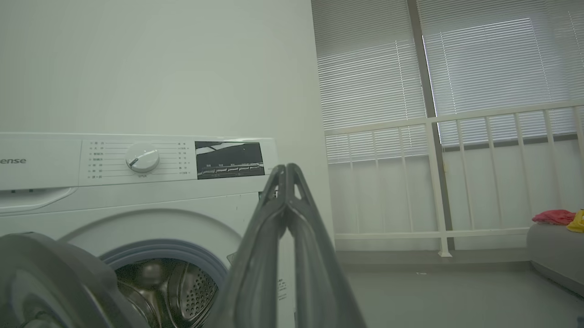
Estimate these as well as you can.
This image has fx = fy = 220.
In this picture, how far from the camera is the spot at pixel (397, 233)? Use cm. 191 centimeters.
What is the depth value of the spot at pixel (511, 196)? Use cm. 161 centimeters.
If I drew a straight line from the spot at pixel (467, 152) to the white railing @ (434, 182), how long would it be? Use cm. 34 centimeters.
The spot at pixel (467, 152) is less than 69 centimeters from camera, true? No.
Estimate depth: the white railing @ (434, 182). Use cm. 179 centimeters.
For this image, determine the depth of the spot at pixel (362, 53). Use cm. 198 centimeters.
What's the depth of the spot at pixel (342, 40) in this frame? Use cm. 203 centimeters.
